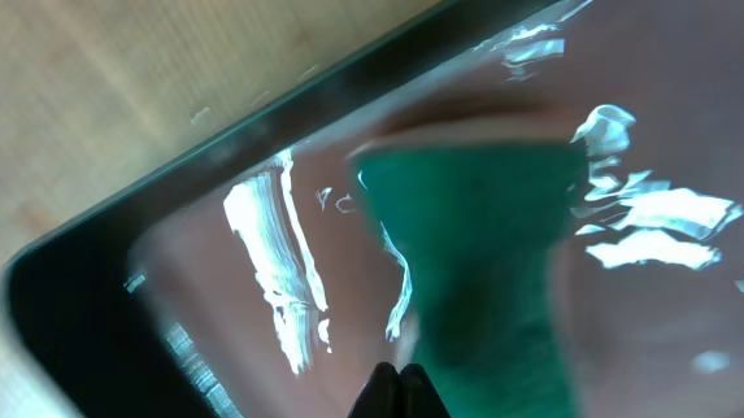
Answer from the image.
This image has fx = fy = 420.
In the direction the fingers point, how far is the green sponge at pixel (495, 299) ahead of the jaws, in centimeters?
3.5 cm.
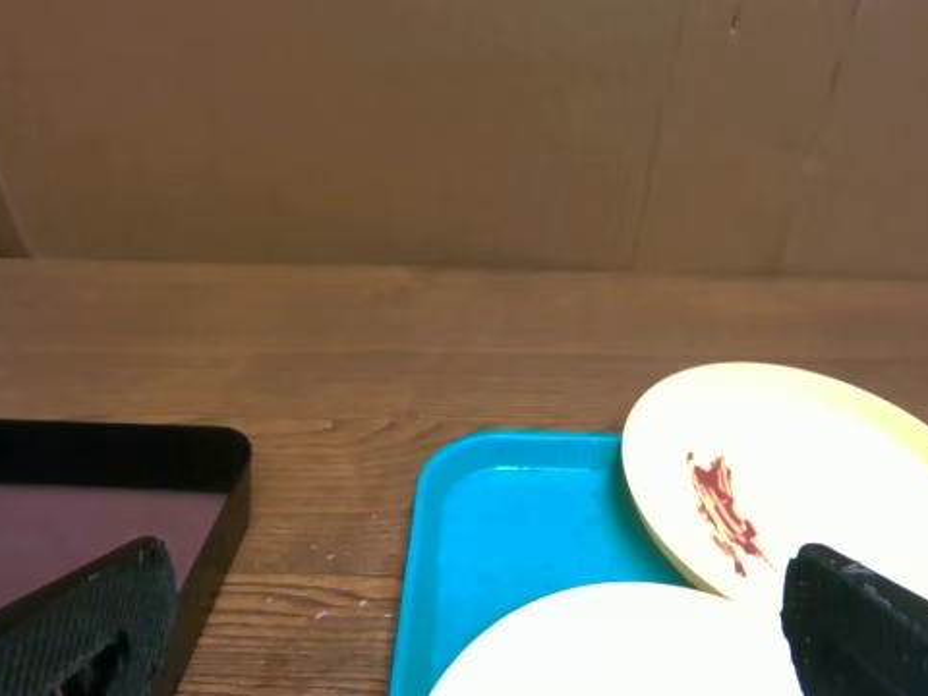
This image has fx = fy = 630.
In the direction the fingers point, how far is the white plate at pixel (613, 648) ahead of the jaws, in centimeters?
10.8 cm.
